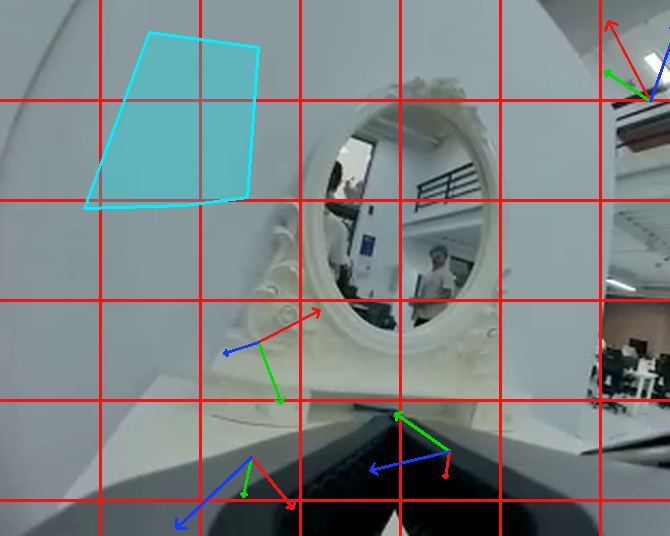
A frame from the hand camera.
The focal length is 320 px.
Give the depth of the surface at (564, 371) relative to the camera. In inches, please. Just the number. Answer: 36.1
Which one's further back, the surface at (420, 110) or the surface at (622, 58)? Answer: surface at (622, 58)
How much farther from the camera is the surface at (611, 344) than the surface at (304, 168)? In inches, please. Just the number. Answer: 155.0
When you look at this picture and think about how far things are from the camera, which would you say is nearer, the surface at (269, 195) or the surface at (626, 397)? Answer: surface at (269, 195)
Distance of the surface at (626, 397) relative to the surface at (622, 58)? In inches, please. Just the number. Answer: 228.2
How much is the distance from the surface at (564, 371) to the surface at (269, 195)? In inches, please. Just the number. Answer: 43.2
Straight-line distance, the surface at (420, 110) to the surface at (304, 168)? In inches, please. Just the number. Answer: 13.1
